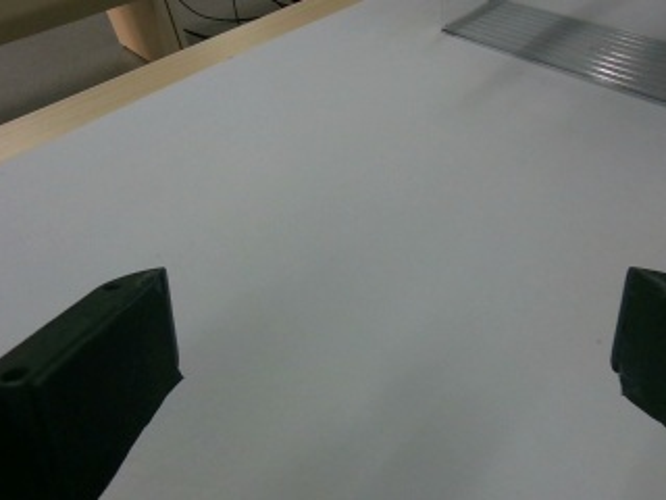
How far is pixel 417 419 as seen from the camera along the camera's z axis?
0.182 m

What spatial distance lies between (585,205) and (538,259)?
5.5cm

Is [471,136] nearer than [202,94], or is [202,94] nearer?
[471,136]

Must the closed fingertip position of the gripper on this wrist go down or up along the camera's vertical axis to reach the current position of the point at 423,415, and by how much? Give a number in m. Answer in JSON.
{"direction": "down", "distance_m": 0.060}

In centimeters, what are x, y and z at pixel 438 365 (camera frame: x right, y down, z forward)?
(4.7, 5.1, 19.7)

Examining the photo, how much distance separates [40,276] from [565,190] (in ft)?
0.978

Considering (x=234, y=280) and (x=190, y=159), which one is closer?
(x=234, y=280)

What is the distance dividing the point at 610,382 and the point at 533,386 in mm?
33

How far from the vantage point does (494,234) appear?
9.63 inches

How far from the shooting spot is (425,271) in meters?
0.231

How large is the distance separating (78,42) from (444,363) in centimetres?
223.9

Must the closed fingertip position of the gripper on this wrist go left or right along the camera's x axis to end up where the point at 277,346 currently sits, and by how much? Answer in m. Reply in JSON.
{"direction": "left", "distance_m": 0.041}

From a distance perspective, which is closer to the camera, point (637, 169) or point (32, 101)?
point (637, 169)

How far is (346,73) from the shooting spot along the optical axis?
0.369 m

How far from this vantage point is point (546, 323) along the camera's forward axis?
0.206m

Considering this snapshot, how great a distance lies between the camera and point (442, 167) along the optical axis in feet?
0.933

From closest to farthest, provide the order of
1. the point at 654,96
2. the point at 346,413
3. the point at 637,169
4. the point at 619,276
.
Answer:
the point at 346,413 < the point at 619,276 < the point at 637,169 < the point at 654,96

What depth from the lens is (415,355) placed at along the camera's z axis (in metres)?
0.201

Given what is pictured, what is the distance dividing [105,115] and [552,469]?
0.362 metres

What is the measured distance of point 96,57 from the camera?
1.818 metres

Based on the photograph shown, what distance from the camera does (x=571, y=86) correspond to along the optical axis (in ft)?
1.102

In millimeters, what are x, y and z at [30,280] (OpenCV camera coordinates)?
(-159, 16, 246)

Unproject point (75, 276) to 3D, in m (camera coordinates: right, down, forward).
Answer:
(-0.135, 0.014, 0.245)

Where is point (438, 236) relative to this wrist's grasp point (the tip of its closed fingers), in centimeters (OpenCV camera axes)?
(4.2, -1.5, 13.3)

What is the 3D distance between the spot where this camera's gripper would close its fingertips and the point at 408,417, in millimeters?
94

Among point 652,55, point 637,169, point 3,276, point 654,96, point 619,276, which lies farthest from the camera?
point 652,55

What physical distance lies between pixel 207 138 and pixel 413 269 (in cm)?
17.9
